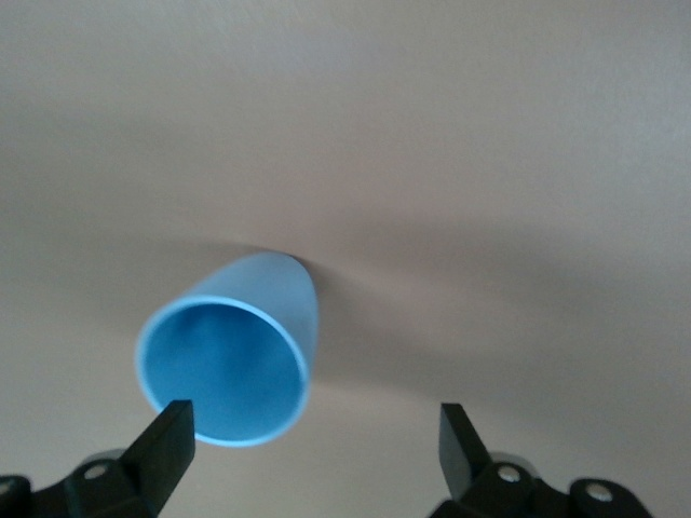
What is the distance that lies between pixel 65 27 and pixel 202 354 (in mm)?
203

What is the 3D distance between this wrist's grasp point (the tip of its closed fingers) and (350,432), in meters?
0.171

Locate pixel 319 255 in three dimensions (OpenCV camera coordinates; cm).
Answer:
(-1.9, -0.4, 27.4)

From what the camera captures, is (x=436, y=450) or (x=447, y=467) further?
(x=436, y=450)

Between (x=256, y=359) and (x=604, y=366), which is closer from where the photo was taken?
(x=256, y=359)

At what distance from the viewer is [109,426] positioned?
0.329 m

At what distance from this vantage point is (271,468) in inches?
13.17

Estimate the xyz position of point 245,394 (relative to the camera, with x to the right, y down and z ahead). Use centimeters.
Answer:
(-5.5, 7.2, 22.5)

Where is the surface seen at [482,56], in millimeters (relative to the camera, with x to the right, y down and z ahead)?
(75, -114, 231)

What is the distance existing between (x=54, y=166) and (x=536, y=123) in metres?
0.298

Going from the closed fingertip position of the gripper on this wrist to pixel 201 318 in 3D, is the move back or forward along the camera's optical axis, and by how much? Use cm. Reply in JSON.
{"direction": "forward", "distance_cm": 7.1}

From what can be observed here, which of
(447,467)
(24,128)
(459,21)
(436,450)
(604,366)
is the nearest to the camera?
(447,467)

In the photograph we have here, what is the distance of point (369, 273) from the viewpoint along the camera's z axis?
0.276 meters

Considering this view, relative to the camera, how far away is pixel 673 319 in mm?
276

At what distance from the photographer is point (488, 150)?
9.74 inches

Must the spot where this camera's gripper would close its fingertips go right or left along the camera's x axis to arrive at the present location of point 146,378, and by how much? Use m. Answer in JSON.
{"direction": "left", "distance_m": 0.080}

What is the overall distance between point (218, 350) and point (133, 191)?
4.63 inches

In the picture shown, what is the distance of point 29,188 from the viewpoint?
0.882 ft

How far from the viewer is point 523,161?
24.8cm

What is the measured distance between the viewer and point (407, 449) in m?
0.321

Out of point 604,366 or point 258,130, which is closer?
point 258,130

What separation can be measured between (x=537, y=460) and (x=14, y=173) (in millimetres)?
420

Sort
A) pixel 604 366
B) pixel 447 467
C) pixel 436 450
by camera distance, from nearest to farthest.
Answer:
1. pixel 447 467
2. pixel 604 366
3. pixel 436 450

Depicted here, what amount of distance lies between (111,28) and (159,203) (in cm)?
10.2

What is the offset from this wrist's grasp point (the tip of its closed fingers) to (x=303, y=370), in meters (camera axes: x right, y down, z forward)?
(-0.009, -0.011, 0.022)

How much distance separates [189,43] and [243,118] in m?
0.050

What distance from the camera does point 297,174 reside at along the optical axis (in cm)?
25.8
